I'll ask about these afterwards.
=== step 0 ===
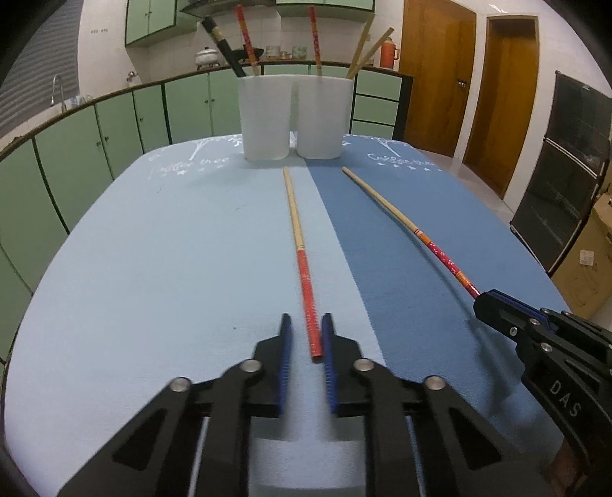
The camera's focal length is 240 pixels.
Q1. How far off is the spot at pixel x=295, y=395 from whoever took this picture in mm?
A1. 101 mm.

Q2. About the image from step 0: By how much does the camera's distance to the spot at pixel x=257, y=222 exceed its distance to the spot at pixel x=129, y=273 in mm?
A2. 50 mm.

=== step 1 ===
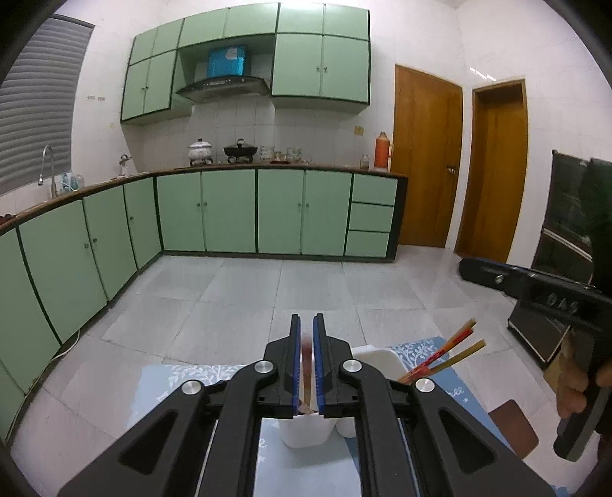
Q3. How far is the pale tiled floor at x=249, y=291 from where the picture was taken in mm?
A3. 1524 mm.

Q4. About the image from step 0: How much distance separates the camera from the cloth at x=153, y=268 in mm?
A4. 155 mm.

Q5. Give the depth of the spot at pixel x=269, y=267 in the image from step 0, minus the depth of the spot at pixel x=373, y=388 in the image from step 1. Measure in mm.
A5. 96 mm.

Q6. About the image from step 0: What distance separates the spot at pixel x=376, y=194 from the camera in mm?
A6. 234 mm.

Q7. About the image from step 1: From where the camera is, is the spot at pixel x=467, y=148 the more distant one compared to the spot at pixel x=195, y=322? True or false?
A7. True.

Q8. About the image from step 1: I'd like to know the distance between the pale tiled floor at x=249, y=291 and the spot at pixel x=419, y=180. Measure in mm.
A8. 2053 mm.

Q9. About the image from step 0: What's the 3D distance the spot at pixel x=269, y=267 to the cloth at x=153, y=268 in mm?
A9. 94 mm.

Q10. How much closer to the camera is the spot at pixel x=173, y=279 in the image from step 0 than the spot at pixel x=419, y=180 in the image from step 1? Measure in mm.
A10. 2075 mm.

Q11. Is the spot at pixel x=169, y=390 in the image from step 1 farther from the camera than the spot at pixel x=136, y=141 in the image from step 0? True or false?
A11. False.

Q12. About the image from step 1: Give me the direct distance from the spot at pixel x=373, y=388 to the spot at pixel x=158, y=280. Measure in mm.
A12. 1871 mm.

